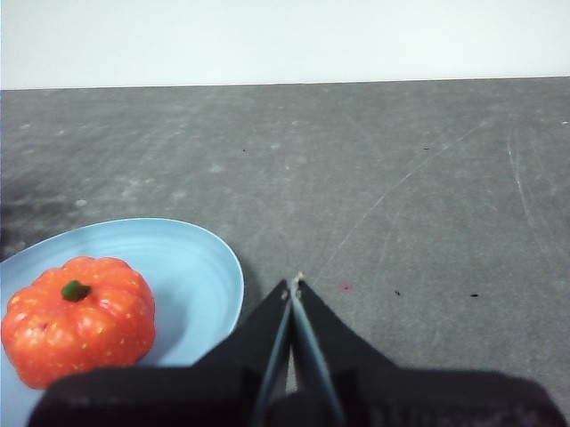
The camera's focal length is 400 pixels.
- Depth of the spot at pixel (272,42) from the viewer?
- 70.5 cm
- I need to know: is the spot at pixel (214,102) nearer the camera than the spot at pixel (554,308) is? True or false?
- false
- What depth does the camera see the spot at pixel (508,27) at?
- 64.1 cm
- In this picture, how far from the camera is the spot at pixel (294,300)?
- 11.1 cm
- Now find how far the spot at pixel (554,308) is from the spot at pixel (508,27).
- 54.5 cm
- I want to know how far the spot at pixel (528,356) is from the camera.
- 24.1 cm
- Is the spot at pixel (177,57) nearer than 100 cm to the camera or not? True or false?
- true
